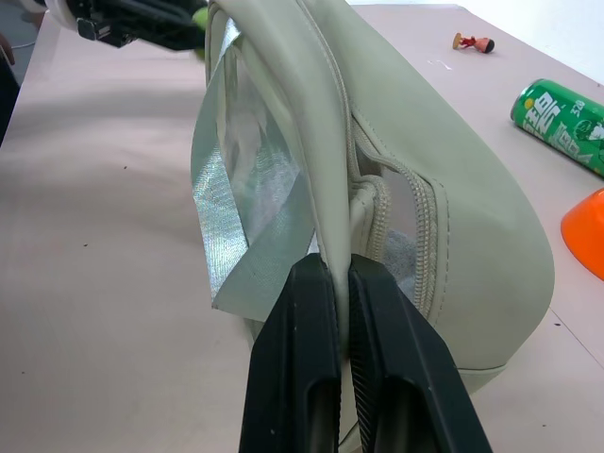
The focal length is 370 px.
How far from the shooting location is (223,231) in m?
0.197

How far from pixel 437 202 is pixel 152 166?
0.289 m

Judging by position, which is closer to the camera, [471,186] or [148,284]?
[471,186]

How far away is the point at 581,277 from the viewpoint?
0.938 ft

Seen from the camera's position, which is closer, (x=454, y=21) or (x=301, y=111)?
(x=301, y=111)

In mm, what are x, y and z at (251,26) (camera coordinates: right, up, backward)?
(-14, 59, -110)

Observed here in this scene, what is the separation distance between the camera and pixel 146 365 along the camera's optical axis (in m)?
0.208

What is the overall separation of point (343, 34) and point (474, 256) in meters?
0.083

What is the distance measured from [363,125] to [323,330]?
7.0 centimetres

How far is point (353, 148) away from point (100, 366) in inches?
7.43

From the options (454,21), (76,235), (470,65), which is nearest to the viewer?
(76,235)

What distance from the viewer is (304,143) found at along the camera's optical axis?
0.315 feet

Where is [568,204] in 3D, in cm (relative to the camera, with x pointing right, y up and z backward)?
(25.2, 2.0, -34.6)

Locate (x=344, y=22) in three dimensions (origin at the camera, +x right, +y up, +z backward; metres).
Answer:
(0.016, 0.069, -0.126)

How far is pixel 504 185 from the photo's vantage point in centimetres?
11.0

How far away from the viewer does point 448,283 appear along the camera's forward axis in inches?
3.87

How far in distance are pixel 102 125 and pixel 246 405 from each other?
38.2cm

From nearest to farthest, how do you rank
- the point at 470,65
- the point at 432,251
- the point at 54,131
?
the point at 432,251
the point at 54,131
the point at 470,65

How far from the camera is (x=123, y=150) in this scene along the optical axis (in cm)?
34.2

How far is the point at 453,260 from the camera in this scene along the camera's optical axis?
9.8 cm

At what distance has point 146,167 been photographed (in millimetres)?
328

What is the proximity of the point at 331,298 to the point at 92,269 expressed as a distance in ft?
0.754
